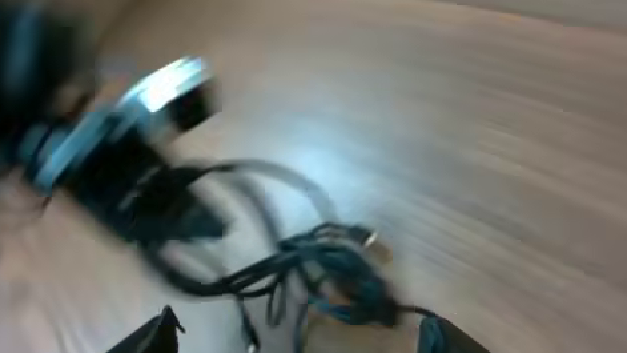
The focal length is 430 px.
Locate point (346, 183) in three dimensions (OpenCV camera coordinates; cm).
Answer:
(3.6, 0.7, 46.9)

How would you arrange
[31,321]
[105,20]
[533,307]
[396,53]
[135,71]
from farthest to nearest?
[105,20], [135,71], [31,321], [396,53], [533,307]

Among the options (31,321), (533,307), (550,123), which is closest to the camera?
(533,307)

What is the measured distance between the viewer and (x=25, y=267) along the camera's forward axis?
24.77 inches

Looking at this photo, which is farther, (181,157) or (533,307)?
(181,157)

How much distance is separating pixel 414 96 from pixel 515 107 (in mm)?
104

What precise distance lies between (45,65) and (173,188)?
12.1 centimetres

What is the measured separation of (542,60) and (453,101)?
9.4 centimetres

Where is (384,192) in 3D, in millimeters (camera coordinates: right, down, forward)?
(72, 17, 446)

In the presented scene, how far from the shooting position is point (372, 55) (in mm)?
536

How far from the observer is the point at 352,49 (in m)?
0.554

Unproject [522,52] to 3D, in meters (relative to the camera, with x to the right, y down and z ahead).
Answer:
(0.218, -0.129, 0.454)

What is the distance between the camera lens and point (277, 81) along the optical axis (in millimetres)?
583

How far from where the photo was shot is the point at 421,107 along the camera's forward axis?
47.5cm

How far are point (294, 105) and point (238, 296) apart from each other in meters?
0.243

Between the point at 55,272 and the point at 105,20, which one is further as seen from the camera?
the point at 105,20

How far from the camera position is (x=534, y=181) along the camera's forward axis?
1.284 ft

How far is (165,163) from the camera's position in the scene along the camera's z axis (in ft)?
0.939

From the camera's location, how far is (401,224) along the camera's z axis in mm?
424

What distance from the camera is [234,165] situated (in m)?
0.547

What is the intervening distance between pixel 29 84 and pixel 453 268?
0.360m

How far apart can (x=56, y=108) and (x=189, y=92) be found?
0.092 m
